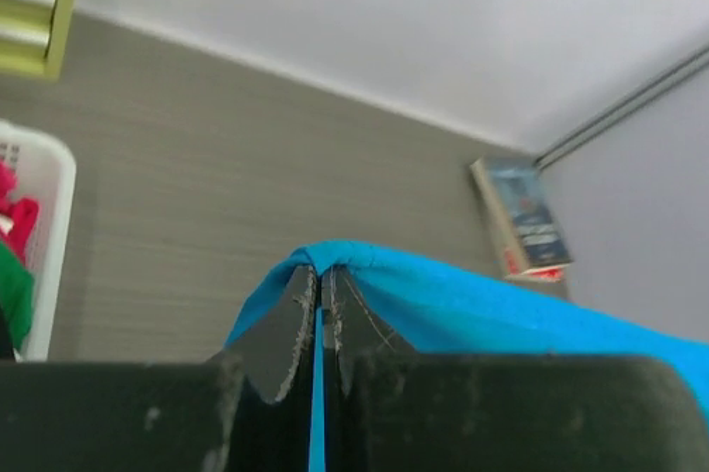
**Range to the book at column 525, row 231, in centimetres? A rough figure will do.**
I'd say 94 centimetres.

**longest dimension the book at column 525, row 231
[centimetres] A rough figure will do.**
It's about 23 centimetres long.

